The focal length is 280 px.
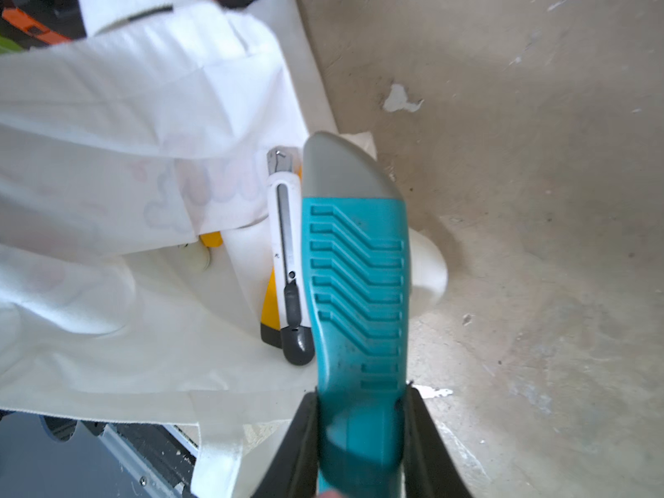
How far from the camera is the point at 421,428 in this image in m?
0.074

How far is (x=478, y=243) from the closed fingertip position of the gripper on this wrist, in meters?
0.154

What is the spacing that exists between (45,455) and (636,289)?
70.0 cm

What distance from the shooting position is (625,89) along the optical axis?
0.531 feet

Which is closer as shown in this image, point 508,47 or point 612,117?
point 612,117

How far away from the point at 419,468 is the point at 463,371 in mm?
167

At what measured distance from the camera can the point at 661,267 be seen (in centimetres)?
15.5

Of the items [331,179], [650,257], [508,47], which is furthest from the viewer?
[508,47]

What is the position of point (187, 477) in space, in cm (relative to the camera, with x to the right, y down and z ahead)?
(-16.0, 23.8, 32.7)

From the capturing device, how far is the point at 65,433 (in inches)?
15.87

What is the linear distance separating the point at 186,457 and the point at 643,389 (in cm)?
41.8

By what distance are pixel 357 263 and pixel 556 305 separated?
17.6 cm

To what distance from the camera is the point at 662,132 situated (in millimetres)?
154

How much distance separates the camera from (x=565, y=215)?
0.176m

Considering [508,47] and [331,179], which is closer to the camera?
[331,179]

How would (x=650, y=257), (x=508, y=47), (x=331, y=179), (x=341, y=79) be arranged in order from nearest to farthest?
(x=331, y=179)
(x=650, y=257)
(x=508, y=47)
(x=341, y=79)

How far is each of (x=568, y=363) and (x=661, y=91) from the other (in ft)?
0.555

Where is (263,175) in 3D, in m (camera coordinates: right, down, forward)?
(-0.048, -0.049, 0.203)

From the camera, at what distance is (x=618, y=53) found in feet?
0.535

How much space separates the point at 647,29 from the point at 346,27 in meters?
0.207

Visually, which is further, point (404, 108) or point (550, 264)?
point (404, 108)

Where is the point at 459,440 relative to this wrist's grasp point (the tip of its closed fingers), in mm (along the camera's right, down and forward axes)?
(90, 86, 111)

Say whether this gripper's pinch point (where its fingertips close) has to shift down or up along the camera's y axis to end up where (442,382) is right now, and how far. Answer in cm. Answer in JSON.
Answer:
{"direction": "down", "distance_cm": 4.6}

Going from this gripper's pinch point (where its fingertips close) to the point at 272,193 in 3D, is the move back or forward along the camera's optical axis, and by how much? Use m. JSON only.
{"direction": "forward", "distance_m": 0.096}

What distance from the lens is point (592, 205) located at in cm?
16.9

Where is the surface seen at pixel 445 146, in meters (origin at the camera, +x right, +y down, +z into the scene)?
(0.087, -0.073, 0.207)

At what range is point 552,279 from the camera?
0.179 m
